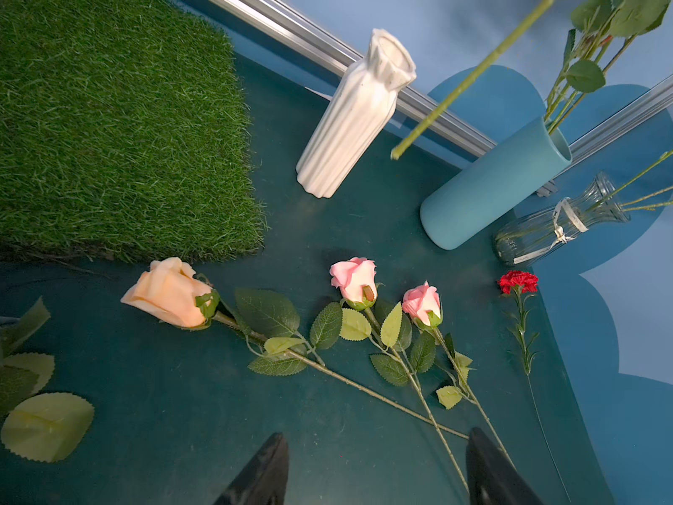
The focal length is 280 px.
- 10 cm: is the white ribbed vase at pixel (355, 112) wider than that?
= no
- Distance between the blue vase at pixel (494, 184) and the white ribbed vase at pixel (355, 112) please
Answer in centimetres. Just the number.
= 21.8
